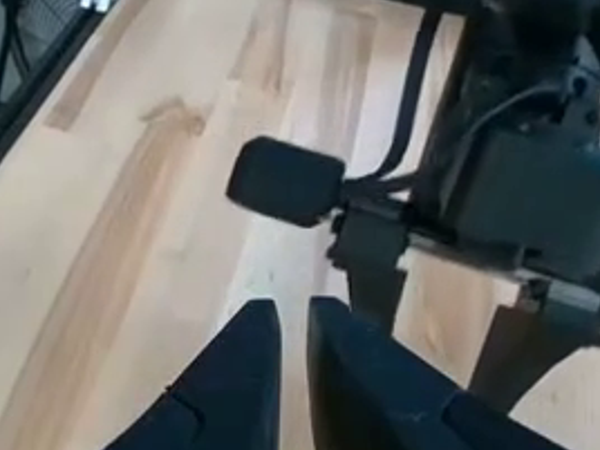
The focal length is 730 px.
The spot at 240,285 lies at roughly 36.2 cm from the camera.
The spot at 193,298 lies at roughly 35.1 cm from the camera.
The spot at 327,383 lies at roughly 9.2 cm from the camera.
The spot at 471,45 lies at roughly 27.1 cm from the camera.
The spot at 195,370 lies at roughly 8.0 cm from the camera.
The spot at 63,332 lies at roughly 32.5 cm from the camera.
